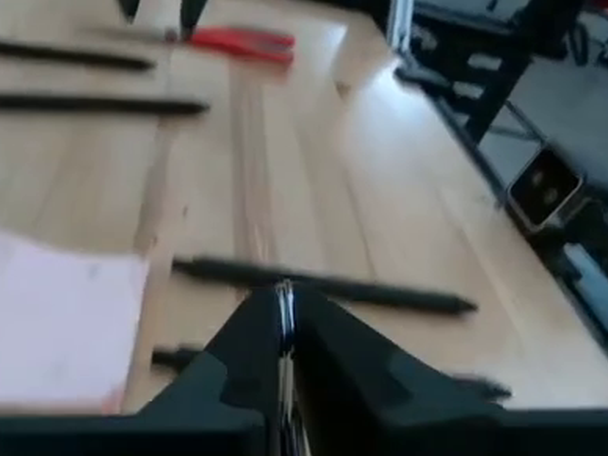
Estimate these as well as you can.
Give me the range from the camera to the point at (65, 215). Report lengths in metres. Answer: Looks like 0.222 m.
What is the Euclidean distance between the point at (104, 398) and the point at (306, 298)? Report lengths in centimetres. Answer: roughly 10.2 cm
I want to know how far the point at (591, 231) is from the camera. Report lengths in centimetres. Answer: That's 30.3 cm.
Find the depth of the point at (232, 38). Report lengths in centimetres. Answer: Estimated at 43.0 cm.
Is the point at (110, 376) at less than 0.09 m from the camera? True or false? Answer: false
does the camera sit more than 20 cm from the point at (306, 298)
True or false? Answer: false
